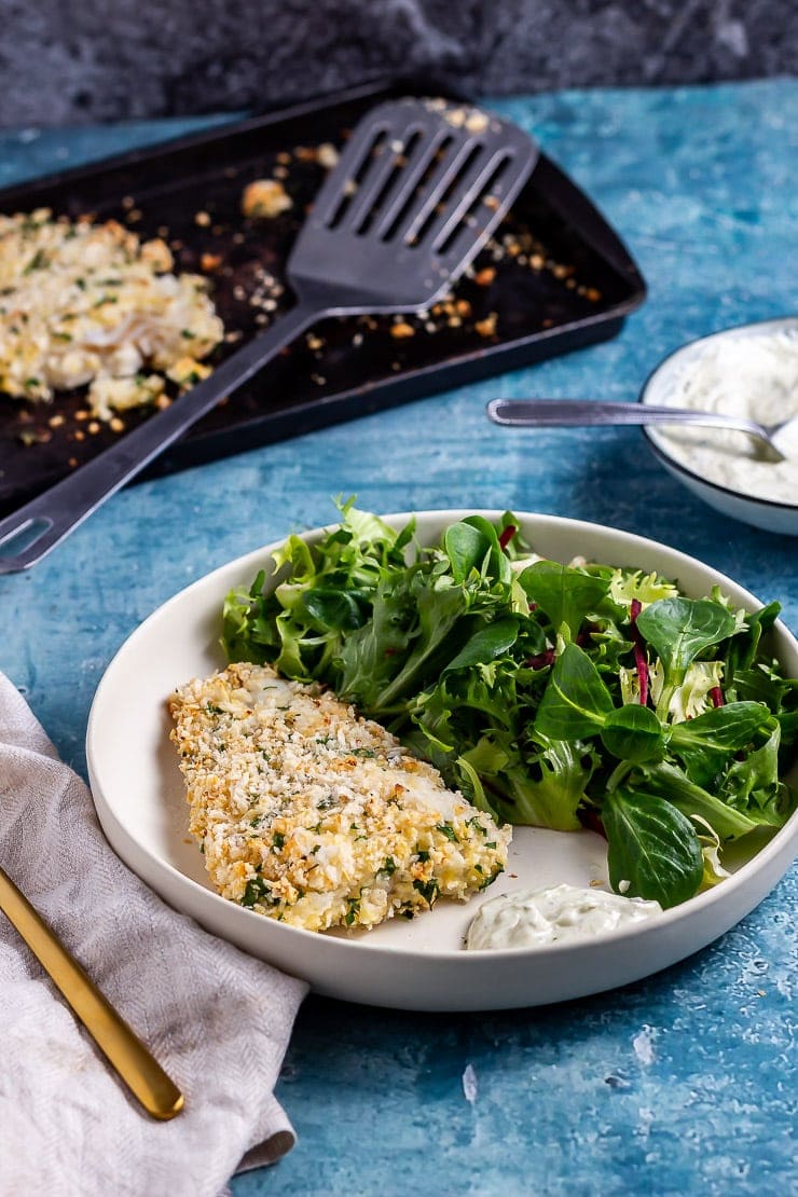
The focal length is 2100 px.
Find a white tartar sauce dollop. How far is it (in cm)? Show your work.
Pixel: (552, 916)
Edge pixels: (468, 931), (657, 904)
Span in the image = sqrt((657 - 468)^2 + (931 - 904)^2) = 191 px
Real span: about 6.0 cm
Distance = focal length * real span / span in the image = 2100 * 6.0 / 191 = 66.0 cm
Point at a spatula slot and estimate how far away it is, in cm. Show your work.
Pixel: (476, 207)
Edge pixels: (440, 253), (511, 155)
Span in the image = sqrt((511 - 440)^2 + (253 - 155)^2) = 121 px
Real span: about 5.9 cm
Distance = focal length * real span / span in the image = 2100 * 5.9 / 121 = 102.4 cm
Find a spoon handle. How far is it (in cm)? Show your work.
Pixel: (605, 413)
Edge pixels: (489, 409), (766, 432)
Span in the image = sqrt((766 - 489)^2 + (432 - 409)^2) = 278 px
Real span: about 11.1 cm
Distance = focal length * real span / span in the image = 2100 * 11.1 / 278 = 83.8 cm
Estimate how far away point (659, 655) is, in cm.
70.1
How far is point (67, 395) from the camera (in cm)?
93.0
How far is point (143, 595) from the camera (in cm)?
84.4
